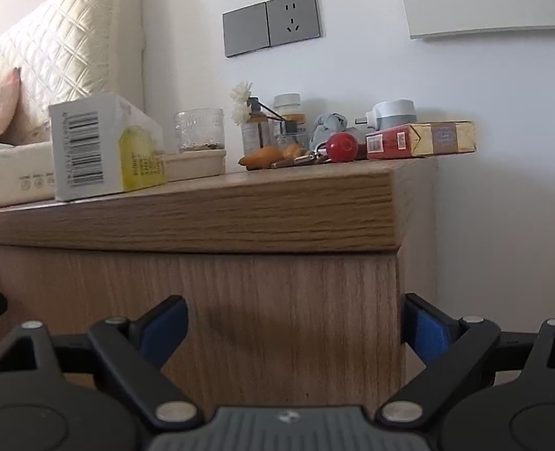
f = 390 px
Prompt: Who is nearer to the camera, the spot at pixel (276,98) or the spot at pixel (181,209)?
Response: the spot at pixel (181,209)

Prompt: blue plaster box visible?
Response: nope

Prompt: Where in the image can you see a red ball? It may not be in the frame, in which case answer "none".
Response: (341,145)

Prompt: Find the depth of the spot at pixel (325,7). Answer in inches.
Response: roughly 21.3 inches

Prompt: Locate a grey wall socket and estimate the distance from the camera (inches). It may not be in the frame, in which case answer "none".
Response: (271,22), 22.9 inches

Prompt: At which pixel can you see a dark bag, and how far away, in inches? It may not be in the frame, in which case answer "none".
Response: none

